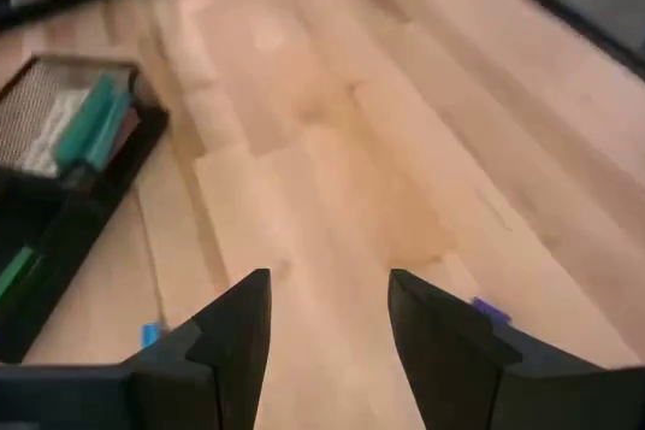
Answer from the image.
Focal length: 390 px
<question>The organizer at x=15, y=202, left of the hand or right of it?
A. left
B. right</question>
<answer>A</answer>
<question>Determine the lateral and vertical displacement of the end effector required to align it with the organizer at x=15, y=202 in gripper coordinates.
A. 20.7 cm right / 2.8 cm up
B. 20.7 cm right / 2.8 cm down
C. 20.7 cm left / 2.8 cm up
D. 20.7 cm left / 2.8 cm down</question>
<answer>D</answer>
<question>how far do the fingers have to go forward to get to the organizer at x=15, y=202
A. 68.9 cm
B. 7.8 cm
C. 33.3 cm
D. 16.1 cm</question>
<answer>D</answer>
